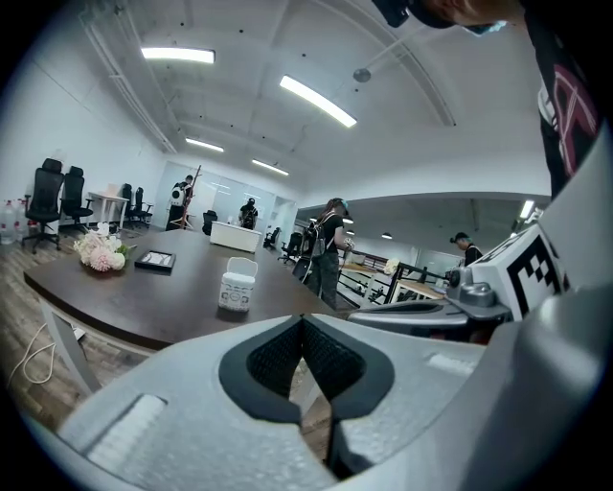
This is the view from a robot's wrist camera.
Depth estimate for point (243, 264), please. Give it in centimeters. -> 34.2 cm
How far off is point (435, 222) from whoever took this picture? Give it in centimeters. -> 286.0 cm
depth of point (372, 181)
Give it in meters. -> 2.948 m
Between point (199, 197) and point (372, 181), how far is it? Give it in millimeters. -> 5322 mm
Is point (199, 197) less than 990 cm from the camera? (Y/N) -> Y
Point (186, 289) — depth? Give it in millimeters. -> 296 mm
